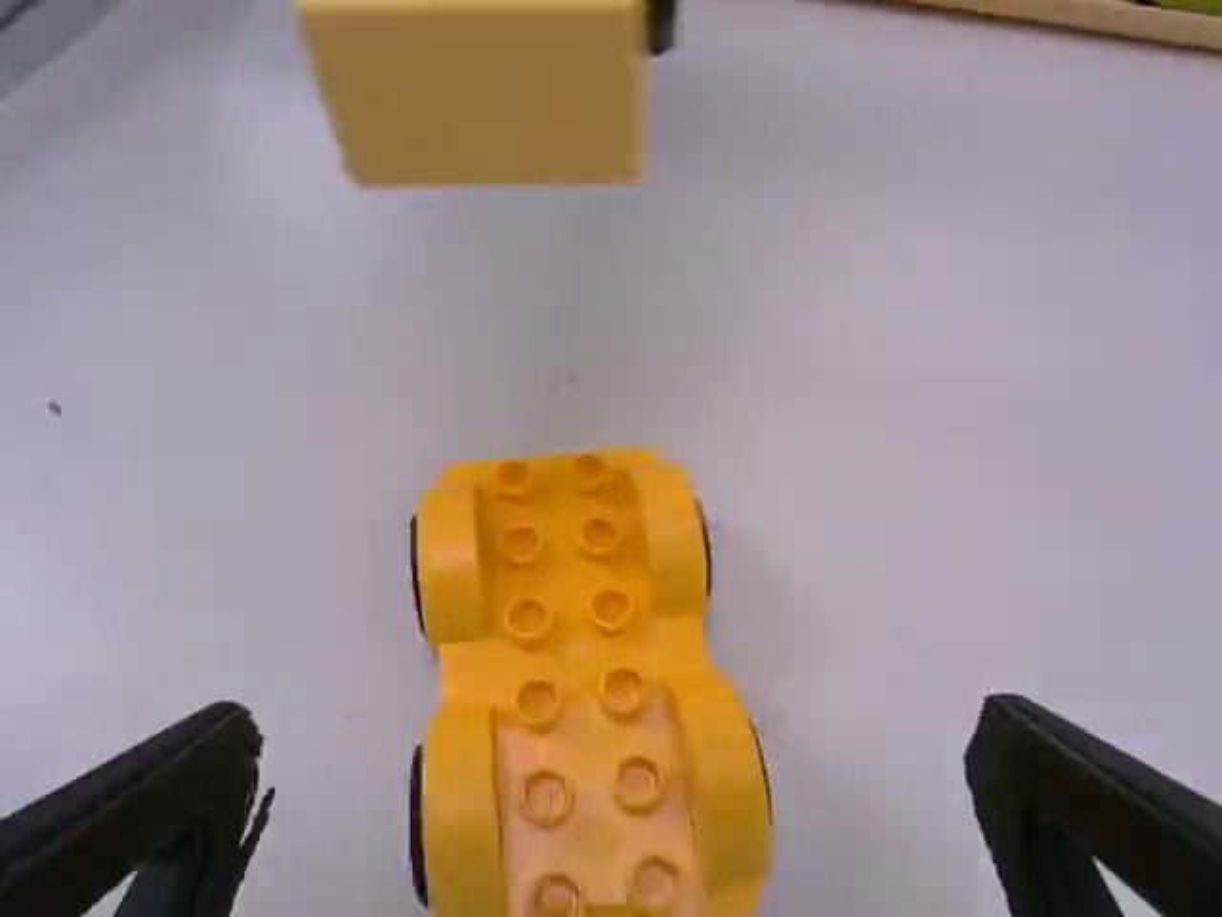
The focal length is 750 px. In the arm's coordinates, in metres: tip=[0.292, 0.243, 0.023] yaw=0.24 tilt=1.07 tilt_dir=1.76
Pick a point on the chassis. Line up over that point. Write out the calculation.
Chassis: at (573, 669)
Where the gripper would land: (602, 803)
Error right in the picture ≈ -0.005 m
Error up in the picture ≈ 0.025 m
Picture right, in the arm's axes = (cos(yaw), sin(yaw)) = (cos(0.24), sin(0.24)) = (0.971, 0.238)
Picture up, in the arm's axes = (-sin(yaw), cos(yaw)) = (-0.238, 0.971)
Move = error right × picture right + error up × picture up = -0.005 × (0.971, 0.238) + 0.025 × (-0.238, 0.971) = (-0.011, 0.023) m
Goal = tip + move = (0.292, 0.243) + (-0.011, 0.023) = (0.281, 0.266) m
Length of the move = √((-0.011)² + 0.023²) = 0.025 m
Lined up to begin with (within 0.02 m)? 0.025 ≥ 0.02, so no
